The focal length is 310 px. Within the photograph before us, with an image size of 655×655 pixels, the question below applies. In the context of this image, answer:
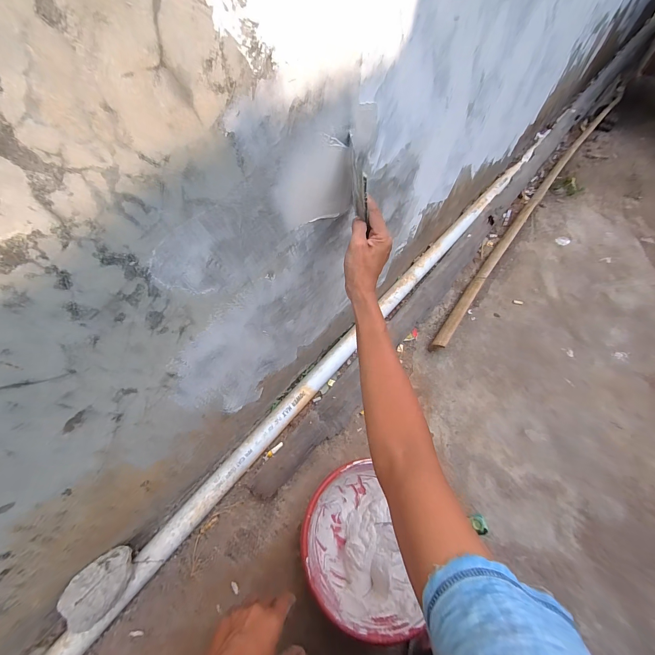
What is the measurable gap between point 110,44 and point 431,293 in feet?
2.71

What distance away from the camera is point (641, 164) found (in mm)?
1284

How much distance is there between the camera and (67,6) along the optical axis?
0.547 ft

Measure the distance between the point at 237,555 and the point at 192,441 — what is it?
26.2 centimetres

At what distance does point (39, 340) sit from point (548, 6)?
106.2 cm

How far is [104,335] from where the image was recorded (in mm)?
292

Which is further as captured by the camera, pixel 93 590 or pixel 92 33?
pixel 93 590

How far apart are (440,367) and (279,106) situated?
68.6cm

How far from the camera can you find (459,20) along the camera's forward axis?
0.43 meters

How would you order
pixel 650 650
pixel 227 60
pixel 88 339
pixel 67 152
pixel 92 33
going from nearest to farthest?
pixel 92 33, pixel 67 152, pixel 227 60, pixel 88 339, pixel 650 650

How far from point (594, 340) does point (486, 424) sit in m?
0.42

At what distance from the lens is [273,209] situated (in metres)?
0.37

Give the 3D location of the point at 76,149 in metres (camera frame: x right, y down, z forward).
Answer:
(-0.165, -0.117, 0.202)

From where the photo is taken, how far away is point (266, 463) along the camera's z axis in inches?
26.35

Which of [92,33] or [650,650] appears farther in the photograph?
[650,650]

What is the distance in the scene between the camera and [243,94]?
26.4 centimetres

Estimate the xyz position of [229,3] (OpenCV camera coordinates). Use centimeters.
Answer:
(-7.0, -23.2, 22.1)

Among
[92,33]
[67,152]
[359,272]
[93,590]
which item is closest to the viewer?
[92,33]

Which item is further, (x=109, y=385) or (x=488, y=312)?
(x=488, y=312)

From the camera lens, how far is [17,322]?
0.23 metres

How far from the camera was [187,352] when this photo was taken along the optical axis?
395 millimetres

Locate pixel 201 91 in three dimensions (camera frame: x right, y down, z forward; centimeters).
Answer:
(-9.7, -18.3, 23.8)

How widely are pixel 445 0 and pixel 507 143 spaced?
776 mm
